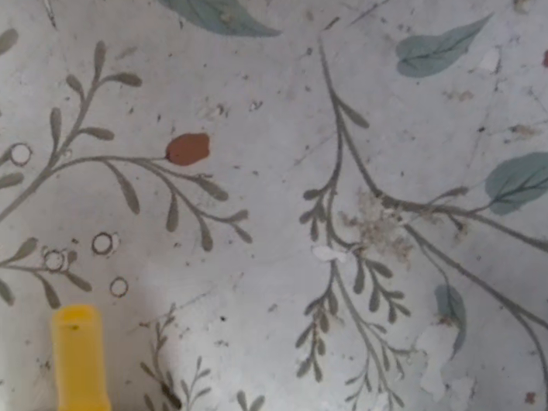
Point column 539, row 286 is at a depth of 0.181 m.
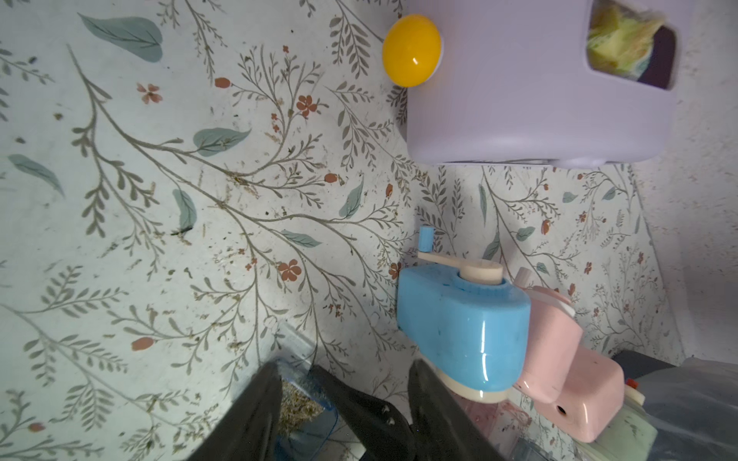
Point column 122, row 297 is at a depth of 0.145 m.
